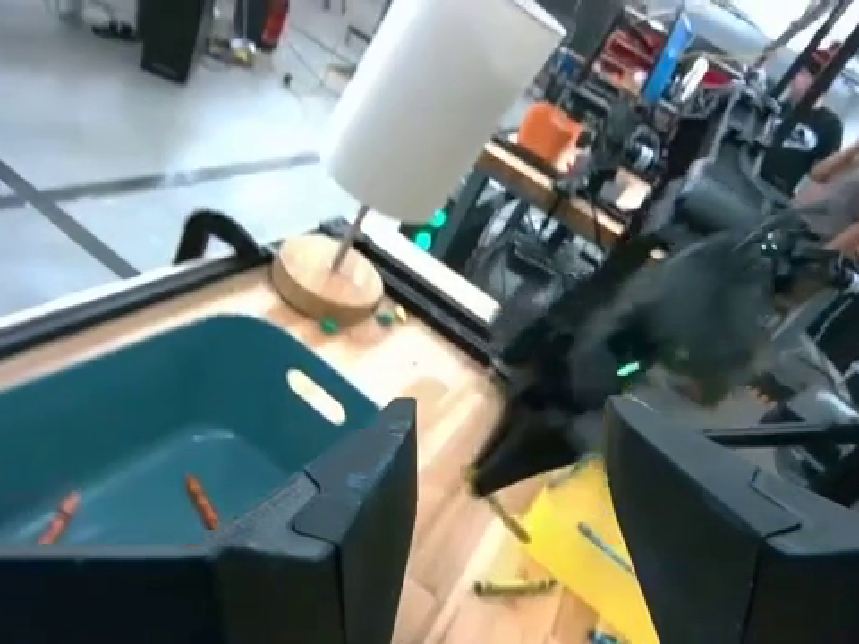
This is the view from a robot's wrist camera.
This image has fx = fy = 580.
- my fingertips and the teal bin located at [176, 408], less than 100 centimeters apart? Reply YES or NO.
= YES.
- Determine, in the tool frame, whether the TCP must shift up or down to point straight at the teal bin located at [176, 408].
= Down.
